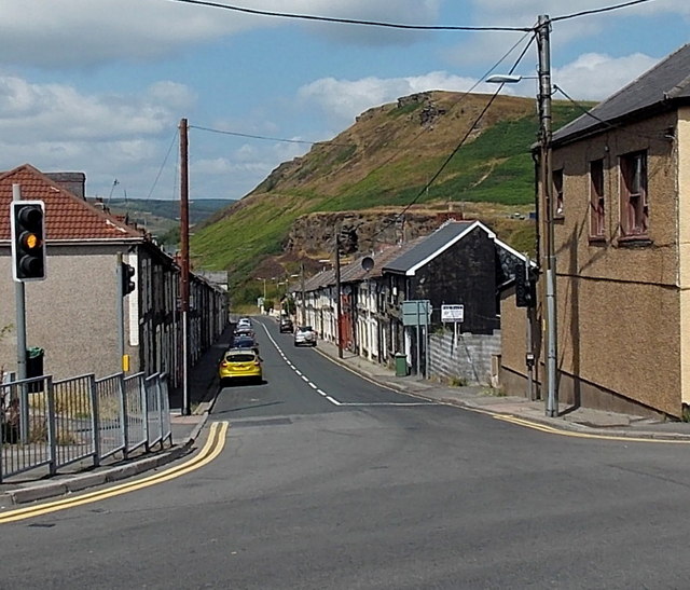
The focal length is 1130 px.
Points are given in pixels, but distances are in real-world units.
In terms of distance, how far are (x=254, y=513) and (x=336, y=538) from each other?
70.1 inches

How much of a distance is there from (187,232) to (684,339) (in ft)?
55.6

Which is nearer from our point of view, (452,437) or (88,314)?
(452,437)

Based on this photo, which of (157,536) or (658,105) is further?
(658,105)

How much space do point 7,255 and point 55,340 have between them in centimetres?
292

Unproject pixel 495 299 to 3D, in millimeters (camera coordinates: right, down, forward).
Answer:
(7178, 206, 53906)

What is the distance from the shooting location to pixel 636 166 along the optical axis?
2370cm

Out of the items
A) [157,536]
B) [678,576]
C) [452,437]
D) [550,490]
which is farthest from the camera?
[452,437]

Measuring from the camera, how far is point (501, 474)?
45.9 feet

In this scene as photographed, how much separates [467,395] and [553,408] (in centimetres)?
1299

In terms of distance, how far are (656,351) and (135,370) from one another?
17452 millimetres

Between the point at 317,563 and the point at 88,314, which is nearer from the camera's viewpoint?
the point at 317,563

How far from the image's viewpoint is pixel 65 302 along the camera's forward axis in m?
34.2

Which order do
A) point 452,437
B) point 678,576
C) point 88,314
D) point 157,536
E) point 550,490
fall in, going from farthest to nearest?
point 88,314 > point 452,437 > point 550,490 > point 157,536 > point 678,576

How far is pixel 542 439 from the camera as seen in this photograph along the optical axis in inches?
776

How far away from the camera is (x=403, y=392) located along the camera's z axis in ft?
143

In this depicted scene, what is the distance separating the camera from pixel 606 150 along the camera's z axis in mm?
25141

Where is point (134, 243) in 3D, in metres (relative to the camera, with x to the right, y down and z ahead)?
(-6.30, -1.55, 33.75)

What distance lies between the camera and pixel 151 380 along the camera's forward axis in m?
18.6

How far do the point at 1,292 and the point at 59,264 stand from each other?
1.93m

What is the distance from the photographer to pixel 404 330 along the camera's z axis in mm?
55125

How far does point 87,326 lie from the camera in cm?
3419

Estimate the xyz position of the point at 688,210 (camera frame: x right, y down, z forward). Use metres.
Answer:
(6.38, -1.56, 21.00)
